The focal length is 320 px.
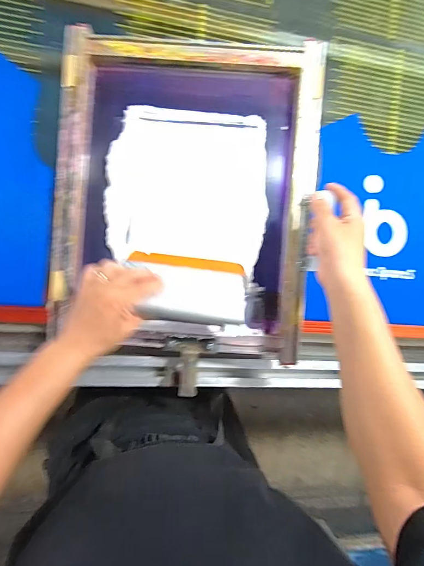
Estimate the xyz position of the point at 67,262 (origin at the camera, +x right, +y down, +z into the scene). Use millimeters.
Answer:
(-227, -33, 499)

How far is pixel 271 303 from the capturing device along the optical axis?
0.54m

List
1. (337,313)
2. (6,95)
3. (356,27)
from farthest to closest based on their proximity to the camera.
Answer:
1. (356,27)
2. (6,95)
3. (337,313)

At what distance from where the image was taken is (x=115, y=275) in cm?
43.7

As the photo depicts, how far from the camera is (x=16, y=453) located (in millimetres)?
322

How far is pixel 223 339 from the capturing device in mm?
504

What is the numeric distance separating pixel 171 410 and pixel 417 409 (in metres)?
0.36

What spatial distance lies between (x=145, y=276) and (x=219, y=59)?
1.190 feet

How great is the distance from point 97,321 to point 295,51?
1.608 ft

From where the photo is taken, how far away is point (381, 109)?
2.043ft

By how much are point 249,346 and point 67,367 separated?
263 mm

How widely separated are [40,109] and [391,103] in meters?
0.64

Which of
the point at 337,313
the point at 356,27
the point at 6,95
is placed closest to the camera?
the point at 337,313

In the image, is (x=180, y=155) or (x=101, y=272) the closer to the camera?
(x=101, y=272)

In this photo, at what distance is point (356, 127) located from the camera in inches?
23.79

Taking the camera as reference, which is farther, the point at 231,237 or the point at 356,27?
the point at 356,27

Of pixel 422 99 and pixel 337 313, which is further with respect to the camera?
pixel 422 99

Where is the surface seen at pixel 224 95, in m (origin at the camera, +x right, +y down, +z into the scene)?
(0.021, -0.306, 0.519)

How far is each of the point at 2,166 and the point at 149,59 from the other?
288mm

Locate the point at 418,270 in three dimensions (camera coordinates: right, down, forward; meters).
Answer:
(0.416, -0.026, 0.655)

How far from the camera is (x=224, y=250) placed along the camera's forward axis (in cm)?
53.5

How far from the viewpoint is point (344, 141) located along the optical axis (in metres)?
0.61

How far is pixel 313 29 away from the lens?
1.978 feet
